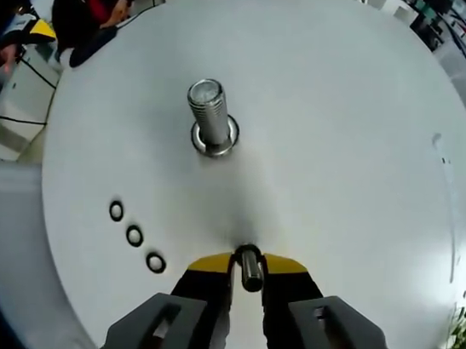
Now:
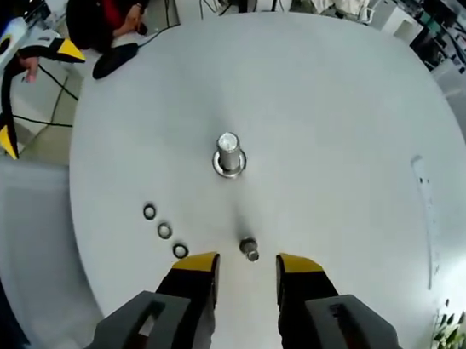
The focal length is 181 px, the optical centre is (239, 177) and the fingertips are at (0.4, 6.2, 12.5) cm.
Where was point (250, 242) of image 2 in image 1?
[244, 239]
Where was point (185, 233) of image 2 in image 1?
[160, 238]
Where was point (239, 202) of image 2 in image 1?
[230, 187]
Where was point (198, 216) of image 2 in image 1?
[175, 214]
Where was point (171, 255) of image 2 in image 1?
[145, 268]
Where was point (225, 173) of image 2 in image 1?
[210, 150]
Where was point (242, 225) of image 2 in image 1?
[232, 219]
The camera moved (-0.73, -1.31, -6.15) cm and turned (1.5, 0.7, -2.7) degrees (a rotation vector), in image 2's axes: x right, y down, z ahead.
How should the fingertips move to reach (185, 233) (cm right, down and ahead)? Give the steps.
Match in image 1: (160, 238)
Lens distortion: too large to triangulate
Estimated depth ≈ 19.2 cm
Right of the camera ≈ -6.2 cm
Down from the camera ≈ 6.4 cm
Offset = (right, down, depth) - fingertips = (-6.2, 6.4, 19.2) - (0.4, 6.2, 12.5) = (-6.6, 0.2, 6.7) cm
Between the fingers? no
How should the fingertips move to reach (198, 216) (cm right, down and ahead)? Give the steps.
Match in image 1: (175, 214)
Lens distortion: small
Without the rotation = (175, 214) rotated by (-1.5, -0.7, 2.7) degrees = (170, 216)
Disparity in x = 170 - 198 = -28 px
Pixels from centre = 170 - 239 = -69 px
Depth = (focal length · move right - pixels from centre · move ahead) / disparity = (181 · (-0.73) - (-69) · (-6.15)) / (-28) = (-132.13 - 424.35) / (-28) = -556.48 / (-28) = 19.9 cm
Right of the camera ≈ -4.7 cm
Down from the camera ≈ 4.5 cm
Offset = (right, down, depth) - fingertips = (-4.7, 4.5, 19.9) - (0.4, 6.2, 12.5) = (-5.1, -1.7, 7.4) cm
Between the fingers? no
